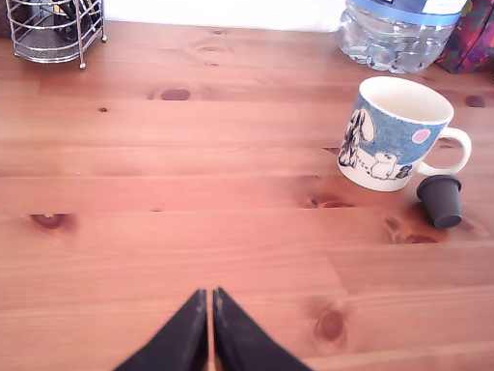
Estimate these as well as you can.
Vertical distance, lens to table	9.8 inches.
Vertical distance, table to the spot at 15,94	0.0 inches.
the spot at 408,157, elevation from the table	1.2 inches.
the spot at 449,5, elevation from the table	3.3 inches.
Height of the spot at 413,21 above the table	2.3 inches.
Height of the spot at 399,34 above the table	1.5 inches.
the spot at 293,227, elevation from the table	0.0 inches.
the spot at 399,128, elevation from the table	2.2 inches.
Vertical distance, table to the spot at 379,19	2.0 inches.
